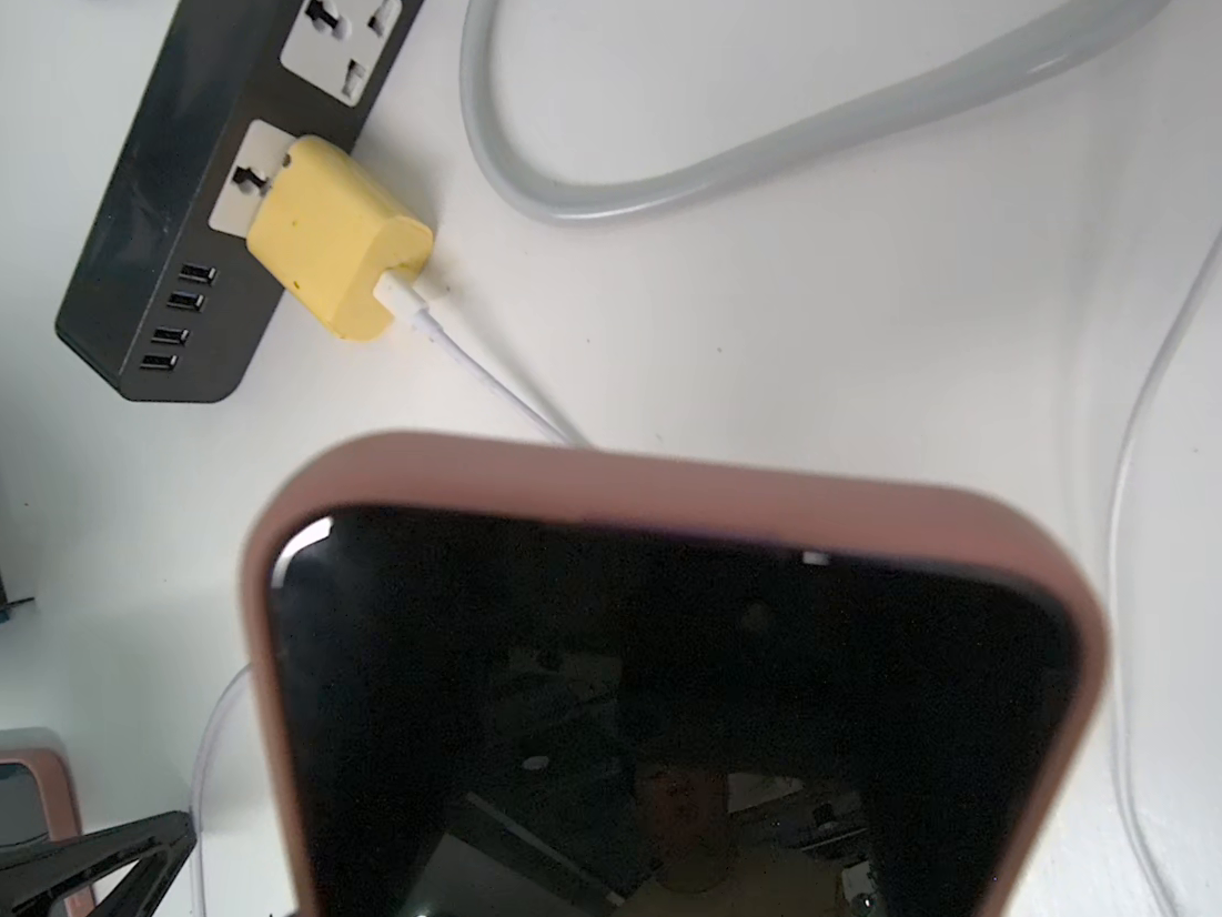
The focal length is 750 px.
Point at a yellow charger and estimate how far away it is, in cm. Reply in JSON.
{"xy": [341, 254], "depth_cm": 22.9}
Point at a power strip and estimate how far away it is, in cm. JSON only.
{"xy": [251, 135], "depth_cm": 22.2}
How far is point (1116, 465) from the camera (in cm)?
19.3
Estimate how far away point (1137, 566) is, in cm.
19.3
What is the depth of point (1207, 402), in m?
0.18
